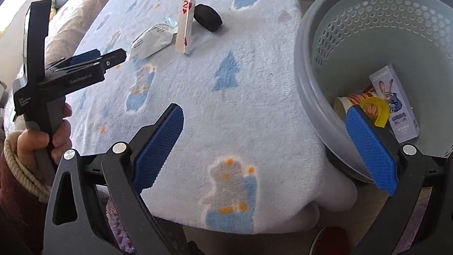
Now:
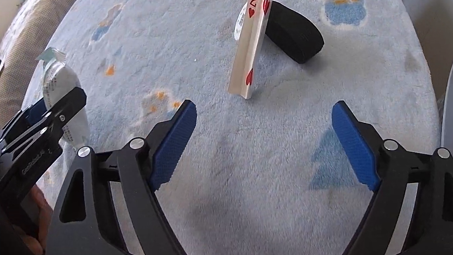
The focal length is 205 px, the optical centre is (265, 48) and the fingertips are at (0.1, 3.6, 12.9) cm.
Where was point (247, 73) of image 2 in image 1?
[184, 40]
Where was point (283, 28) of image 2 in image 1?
[199, 14]
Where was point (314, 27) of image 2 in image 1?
[215, 11]
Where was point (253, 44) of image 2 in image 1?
[185, 26]
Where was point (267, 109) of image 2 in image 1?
[196, 57]
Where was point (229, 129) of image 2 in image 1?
[177, 71]
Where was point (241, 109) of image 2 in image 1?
[184, 60]
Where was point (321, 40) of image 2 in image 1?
[219, 17]
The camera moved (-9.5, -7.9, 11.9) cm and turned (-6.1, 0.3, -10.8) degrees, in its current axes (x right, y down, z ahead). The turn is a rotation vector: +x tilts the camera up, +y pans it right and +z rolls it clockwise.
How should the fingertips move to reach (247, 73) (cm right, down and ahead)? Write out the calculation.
In image 1: (184, 40)
Lens distortion: small
With the camera's turn undone = (184, 40) rotated by (6.1, -0.3, 10.8) degrees = (187, 3)
Shift in y = 3 - 73 = -70 px
Pixels from centre = 3 - 48 = -45 px
Depth = (focal length * move down - pixels from centre * move ahead) / shift = (205 * (-7.9) - (-45) * 11.9) / (-70) = (-1619.5 - (-535.5)) / (-70) = -1084 / (-70) = 15.5 cm
Right of the camera = (x - centre x) * depth / focal length = (247 - 265) * 15.5 / 205 = -1.4 cm
Down from the camera = (y - centre y) * depth / focal length = (73 - 48) * 15.5 / 205 = 1.9 cm
From the fingertips = (right, down, depth) - fingertips = (-1.4, 1.9, 15.5) - (0.1, 3.6, 12.9) = (-1.5, -1.7, 2.6) cm
Between the fingers? no
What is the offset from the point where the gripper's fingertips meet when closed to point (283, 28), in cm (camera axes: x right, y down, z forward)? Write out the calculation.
In image 1: (199, 14)
Lens distortion: too large to triangulate
Depth: about 15.0 cm
Right of the camera = (x - centre x) * depth / focal length = (283 - 265) * 15.0 / 205 = 1.3 cm
Down from the camera = (y - centre y) * depth / focal length = (28 - 48) * 15.0 / 205 = -1.5 cm
From the fingertips = (right, down, depth) - fingertips = (1.3, -1.5, 15.0) - (0.1, 3.6, 12.9) = (1.2, -5.1, 2.1) cm
Between the fingers? no
